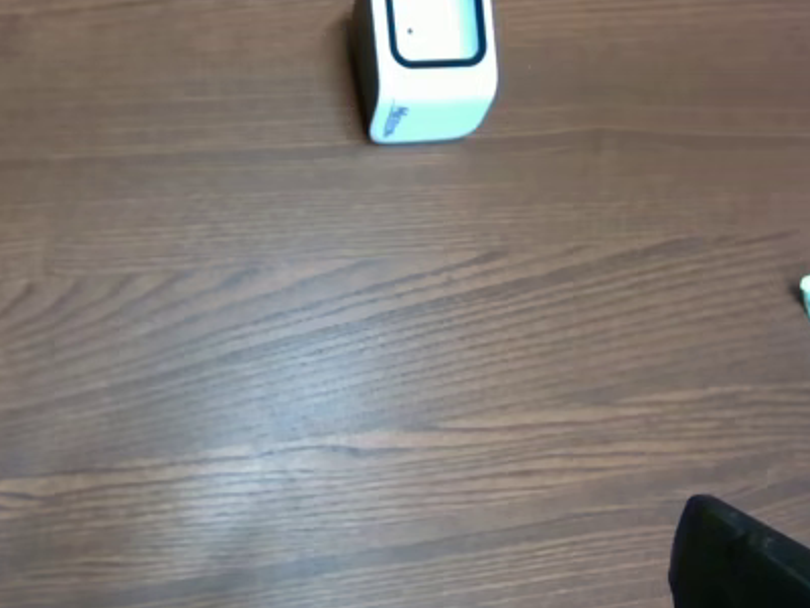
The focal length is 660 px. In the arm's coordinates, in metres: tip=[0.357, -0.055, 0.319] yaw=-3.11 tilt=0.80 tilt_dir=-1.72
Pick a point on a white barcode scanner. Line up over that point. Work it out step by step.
White barcode scanner: at (424, 11)
Spot straight below the gripper: (211, 524)
Offset right in the image ≈ 0.119 m
Offset up in the image ≈ 0.335 m
Image right, in the arm's axes = (cos(yaw), sin(yaw)) = (cos(-3.11), sin(-3.11)) = (-1.000, -0.032)
Image up, in the arm's axes = (-sin(yaw), cos(yaw)) = (0.032, -1.000)
Move = offset right × image right + offset up × image up = 0.119 × (-1.000, -0.032) + 0.335 × (0.032, -1.000) = (-0.108, -0.339) m
Target = tip + move = (0.357, -0.055) + (-0.108, -0.339) = (0.249, -0.394) m
Distance to move = √((-0.108)² + (-0.339)²) = 0.356 m
Lined up already (within 0.02 m)? 0.356 ≥ 0.02, so no
